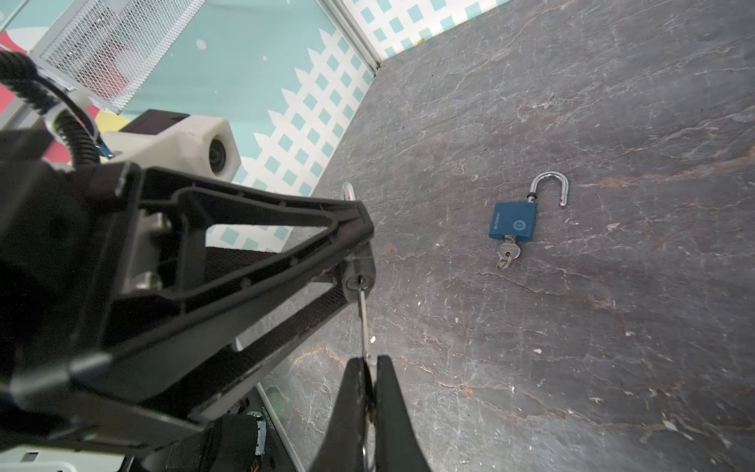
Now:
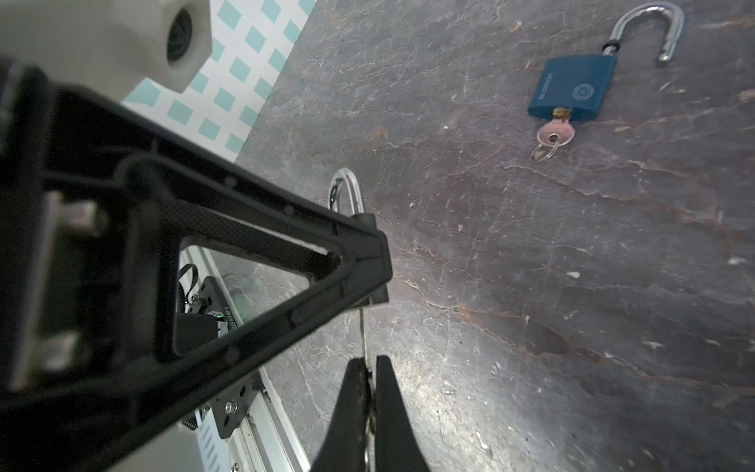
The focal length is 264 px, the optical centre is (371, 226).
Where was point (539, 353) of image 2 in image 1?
[525, 416]
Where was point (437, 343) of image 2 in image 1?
[451, 419]
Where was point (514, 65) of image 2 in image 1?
[477, 203]
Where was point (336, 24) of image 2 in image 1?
[351, 167]
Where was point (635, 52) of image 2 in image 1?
[547, 198]
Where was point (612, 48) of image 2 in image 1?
[532, 198]
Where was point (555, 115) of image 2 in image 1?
[506, 238]
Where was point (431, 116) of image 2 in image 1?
[427, 236]
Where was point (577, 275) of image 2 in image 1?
[540, 351]
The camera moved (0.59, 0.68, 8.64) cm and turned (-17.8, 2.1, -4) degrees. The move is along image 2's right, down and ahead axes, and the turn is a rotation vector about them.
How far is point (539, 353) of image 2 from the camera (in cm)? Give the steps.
Match in image 1: (525, 416)
Lens distortion: small, but non-square pixels can throw off triangulation
Estimated depth ≈ 14.8 cm
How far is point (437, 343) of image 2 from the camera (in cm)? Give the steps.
Match in image 1: (451, 419)
Lens distortion: small, but non-square pixels can throw off triangulation
Estimated depth ≈ 18.2 cm
